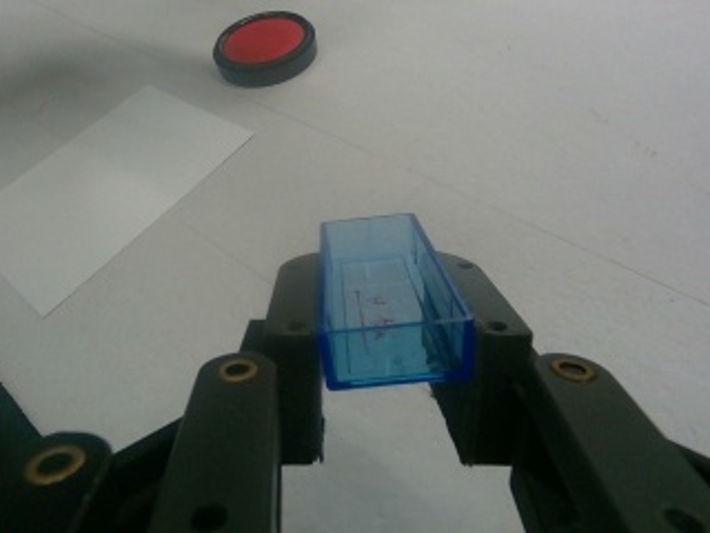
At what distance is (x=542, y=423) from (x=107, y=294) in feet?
0.700

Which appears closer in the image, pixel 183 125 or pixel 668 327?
pixel 668 327

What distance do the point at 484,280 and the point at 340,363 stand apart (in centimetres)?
3.2

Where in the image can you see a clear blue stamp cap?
(393,303)

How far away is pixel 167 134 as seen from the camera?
11.33 inches

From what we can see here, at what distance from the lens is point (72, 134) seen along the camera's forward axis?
0.984 ft

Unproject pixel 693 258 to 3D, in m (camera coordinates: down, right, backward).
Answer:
(-0.003, 0.138, -0.202)

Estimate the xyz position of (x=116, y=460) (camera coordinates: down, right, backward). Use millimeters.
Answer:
(25, -31, -60)

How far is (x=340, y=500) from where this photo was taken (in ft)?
0.537

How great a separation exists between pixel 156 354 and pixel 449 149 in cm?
17.4

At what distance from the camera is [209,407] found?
2.43 inches

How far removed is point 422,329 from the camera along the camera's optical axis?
7.8cm

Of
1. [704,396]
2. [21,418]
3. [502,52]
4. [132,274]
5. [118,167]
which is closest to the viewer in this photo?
[704,396]

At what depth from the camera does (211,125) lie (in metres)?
0.289

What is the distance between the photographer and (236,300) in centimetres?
21.4

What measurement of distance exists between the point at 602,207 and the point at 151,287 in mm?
210

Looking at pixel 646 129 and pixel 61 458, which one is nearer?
pixel 61 458

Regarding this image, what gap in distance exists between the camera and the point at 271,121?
284 millimetres
